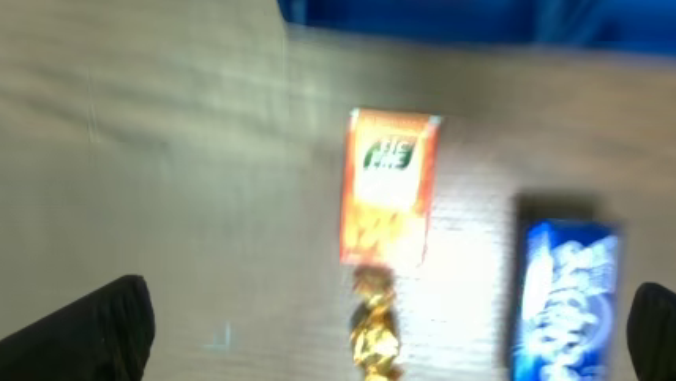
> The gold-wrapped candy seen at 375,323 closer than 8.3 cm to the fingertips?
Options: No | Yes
No
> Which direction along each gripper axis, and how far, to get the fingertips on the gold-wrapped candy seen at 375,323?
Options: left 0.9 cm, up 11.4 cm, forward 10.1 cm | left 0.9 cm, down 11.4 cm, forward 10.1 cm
left 0.9 cm, down 11.4 cm, forward 10.1 cm
